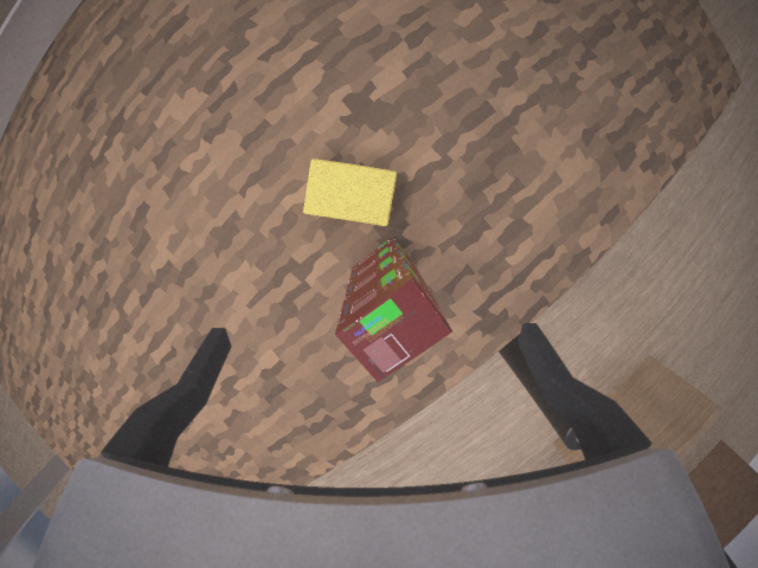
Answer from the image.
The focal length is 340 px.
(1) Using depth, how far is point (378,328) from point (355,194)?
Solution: 8.2 inches
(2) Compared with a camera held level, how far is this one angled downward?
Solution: 75 degrees
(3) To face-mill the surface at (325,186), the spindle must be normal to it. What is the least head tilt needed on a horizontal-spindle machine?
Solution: 90 degrees
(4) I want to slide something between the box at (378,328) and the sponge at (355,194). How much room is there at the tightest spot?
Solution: 0.7 inches
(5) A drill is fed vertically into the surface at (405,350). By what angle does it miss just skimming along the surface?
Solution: 90 degrees
